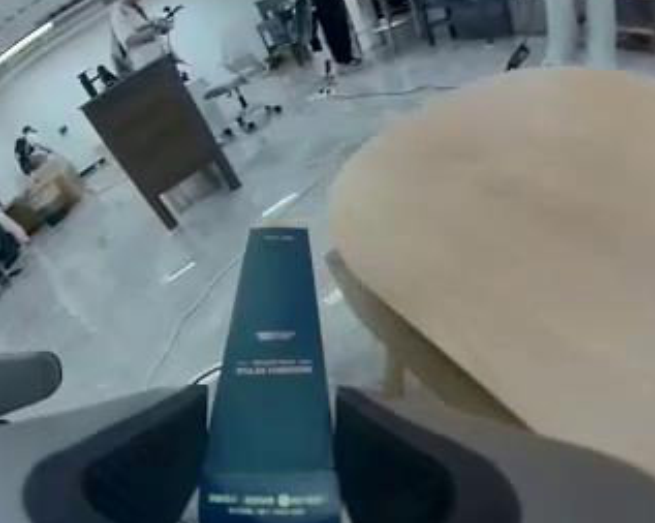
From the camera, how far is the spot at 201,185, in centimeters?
181.7 centimeters.
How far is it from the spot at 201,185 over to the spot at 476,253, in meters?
1.892 meters.
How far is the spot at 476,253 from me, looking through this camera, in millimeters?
214 millimeters.
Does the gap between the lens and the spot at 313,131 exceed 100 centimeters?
Yes.
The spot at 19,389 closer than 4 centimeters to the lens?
No.
